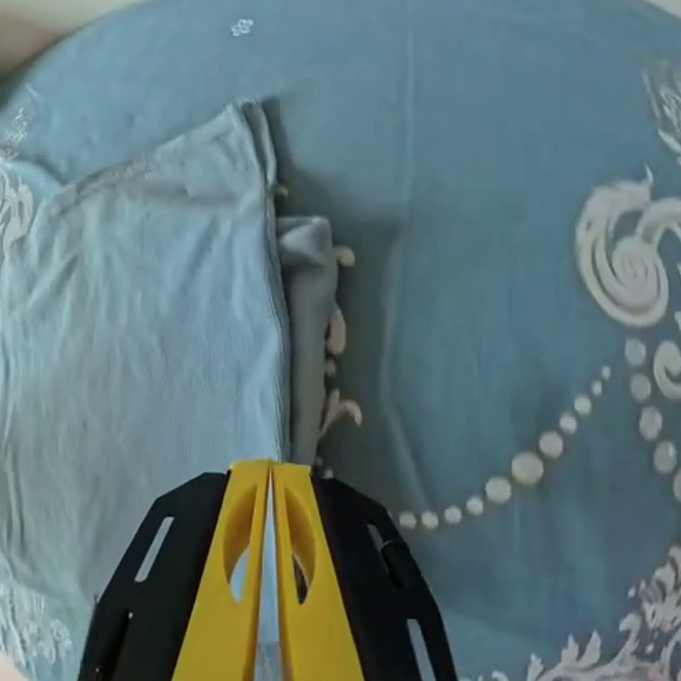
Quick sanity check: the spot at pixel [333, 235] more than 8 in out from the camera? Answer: Yep.
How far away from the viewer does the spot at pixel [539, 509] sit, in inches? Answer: 10.0 in or so.
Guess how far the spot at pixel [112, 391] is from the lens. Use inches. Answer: Approximately 13.5 in.
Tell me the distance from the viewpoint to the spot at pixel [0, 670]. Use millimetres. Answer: I'd say 1314 mm.
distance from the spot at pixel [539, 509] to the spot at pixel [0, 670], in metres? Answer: Approximately 3.516 m.
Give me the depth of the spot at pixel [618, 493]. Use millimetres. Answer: The spot at pixel [618, 493] sits about 242 mm away.
